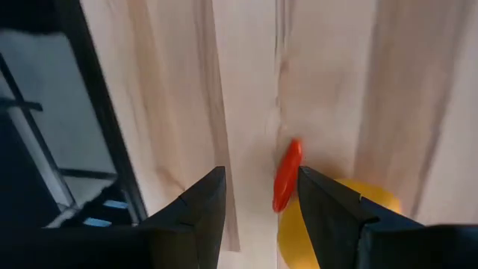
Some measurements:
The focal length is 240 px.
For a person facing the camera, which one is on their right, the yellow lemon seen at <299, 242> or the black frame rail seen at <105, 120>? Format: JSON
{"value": "the black frame rail"}
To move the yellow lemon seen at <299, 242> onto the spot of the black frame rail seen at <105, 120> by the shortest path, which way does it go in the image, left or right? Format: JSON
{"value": "left"}
